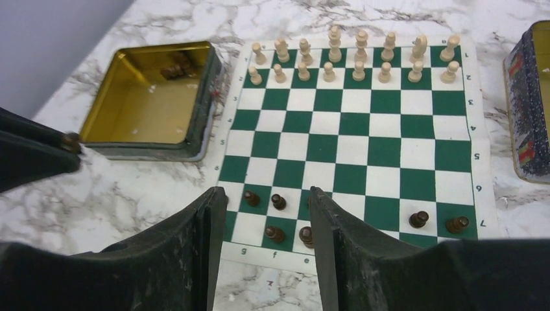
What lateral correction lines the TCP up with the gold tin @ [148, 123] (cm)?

Left: 19.3 cm

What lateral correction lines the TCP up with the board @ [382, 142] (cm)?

Right: 13.5 cm

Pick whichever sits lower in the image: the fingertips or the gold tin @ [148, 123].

The fingertips

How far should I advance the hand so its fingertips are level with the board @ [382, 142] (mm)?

151 mm

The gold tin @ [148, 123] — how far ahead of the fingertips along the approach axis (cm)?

23.8 cm

